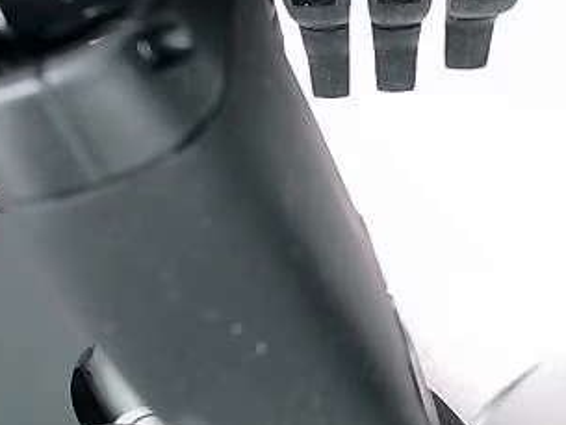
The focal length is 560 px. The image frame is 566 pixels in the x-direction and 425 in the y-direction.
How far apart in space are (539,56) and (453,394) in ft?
1.195

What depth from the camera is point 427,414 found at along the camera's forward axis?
108mm

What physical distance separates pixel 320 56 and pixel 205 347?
96 millimetres

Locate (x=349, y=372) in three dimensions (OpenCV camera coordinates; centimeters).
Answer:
(1.0, 2.4, 8.7)

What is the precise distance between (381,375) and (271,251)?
1.31 inches

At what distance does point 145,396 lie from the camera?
0.258 ft

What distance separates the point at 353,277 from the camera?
0.269ft

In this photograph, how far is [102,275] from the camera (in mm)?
68

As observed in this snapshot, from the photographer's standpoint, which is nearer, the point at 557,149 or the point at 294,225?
the point at 294,225

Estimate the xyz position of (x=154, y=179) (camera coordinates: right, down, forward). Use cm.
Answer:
(-1.4, -0.4, 6.2)

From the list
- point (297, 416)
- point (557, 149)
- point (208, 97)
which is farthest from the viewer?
point (557, 149)

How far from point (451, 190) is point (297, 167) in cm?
55.7

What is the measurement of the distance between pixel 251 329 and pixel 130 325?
0.015 metres

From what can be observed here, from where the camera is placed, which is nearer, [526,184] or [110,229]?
[110,229]

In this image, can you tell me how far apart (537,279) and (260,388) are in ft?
1.768

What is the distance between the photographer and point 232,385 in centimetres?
8.0

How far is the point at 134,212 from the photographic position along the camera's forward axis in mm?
64

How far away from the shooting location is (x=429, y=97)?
0.614 meters

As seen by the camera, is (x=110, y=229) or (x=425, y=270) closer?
(x=110, y=229)

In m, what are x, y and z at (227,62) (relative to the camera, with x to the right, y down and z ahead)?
(-0.006, -0.017, 0.060)

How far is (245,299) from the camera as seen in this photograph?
0.242 feet

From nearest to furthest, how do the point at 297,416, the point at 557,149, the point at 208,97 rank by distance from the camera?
the point at 208,97, the point at 297,416, the point at 557,149

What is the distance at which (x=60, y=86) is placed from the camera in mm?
55
